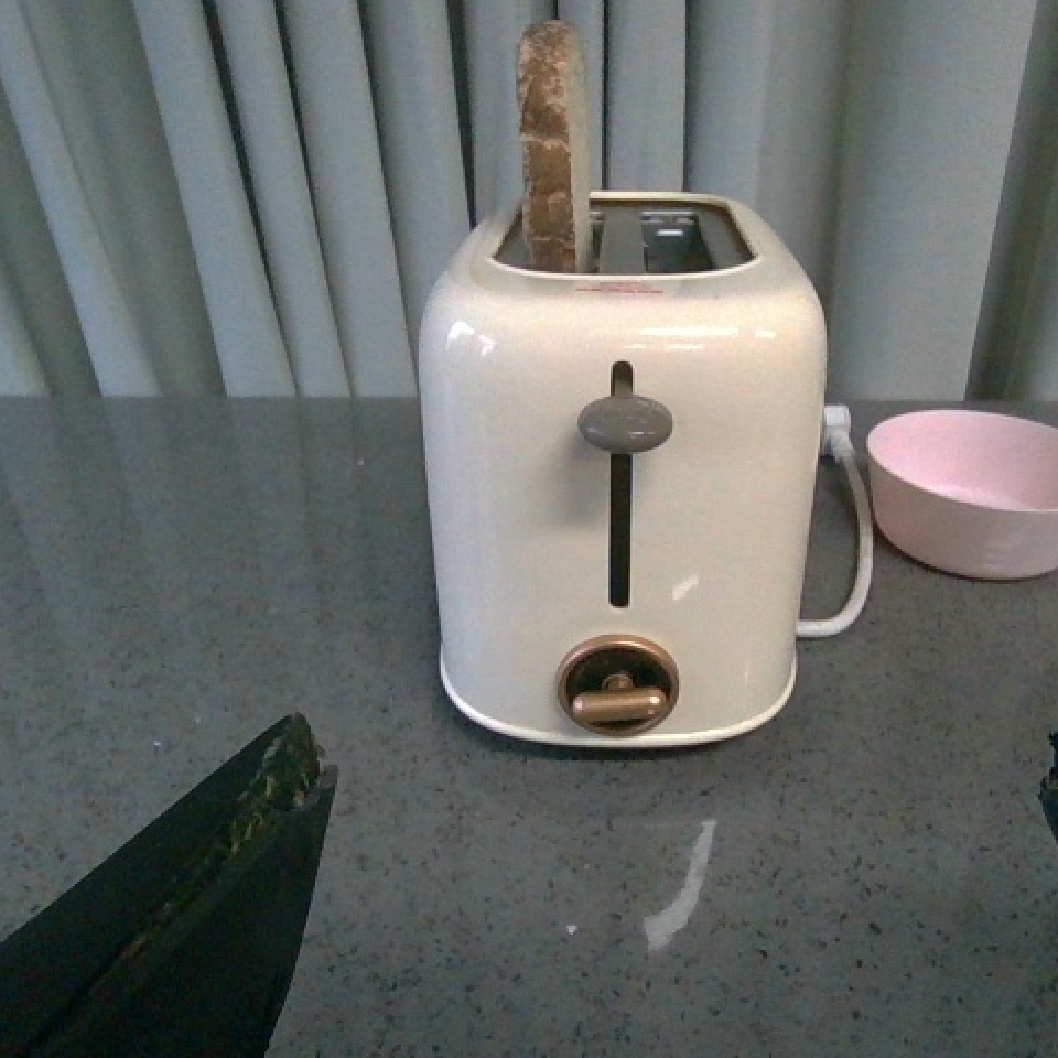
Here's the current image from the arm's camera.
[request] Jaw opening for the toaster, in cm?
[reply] 11.8 cm
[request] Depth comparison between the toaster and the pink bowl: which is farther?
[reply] the pink bowl
